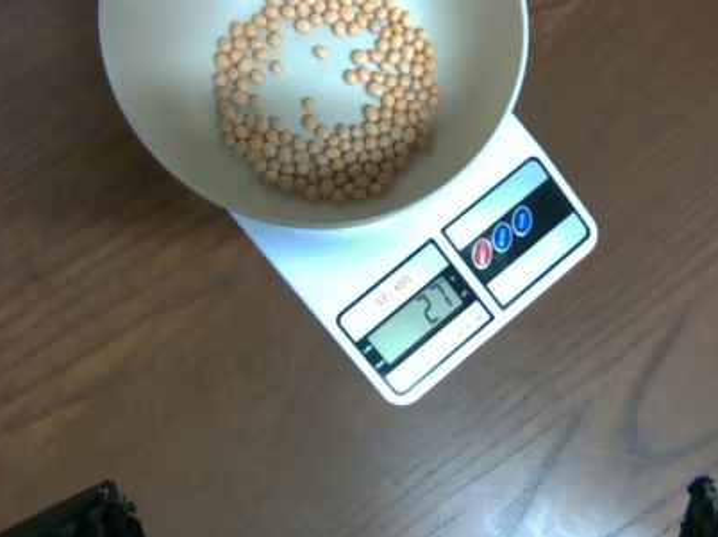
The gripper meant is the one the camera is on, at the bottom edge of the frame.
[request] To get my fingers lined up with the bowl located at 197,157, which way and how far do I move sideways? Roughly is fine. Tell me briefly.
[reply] About 9 centimetres to the left, I think.
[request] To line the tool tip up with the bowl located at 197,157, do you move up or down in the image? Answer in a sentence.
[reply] Move the hand up.
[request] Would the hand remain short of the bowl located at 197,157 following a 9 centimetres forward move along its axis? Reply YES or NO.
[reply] YES.
